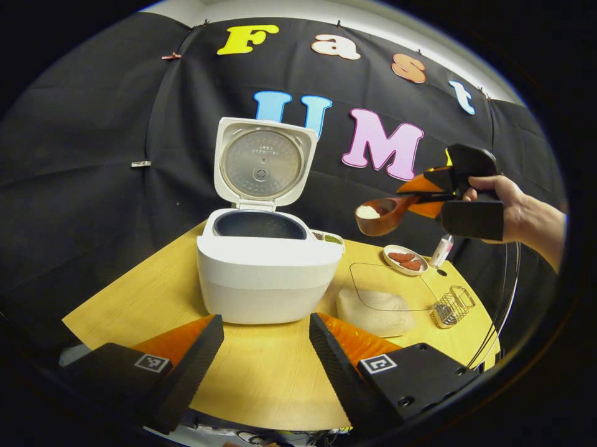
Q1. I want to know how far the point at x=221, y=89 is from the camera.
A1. Depth: 66.8 cm.

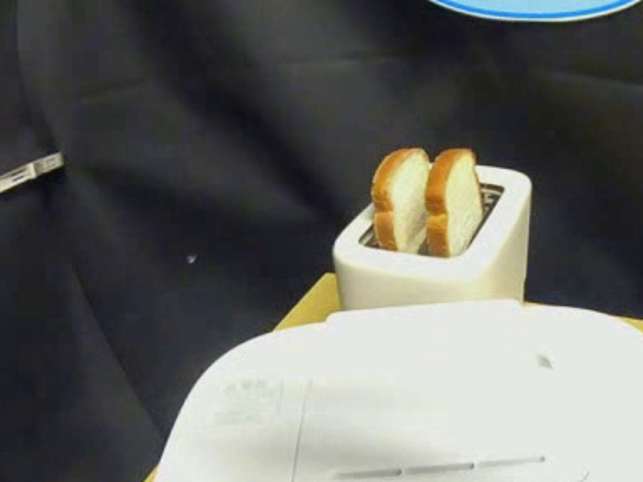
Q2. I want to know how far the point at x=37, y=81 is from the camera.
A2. Depth: 65.4 cm.

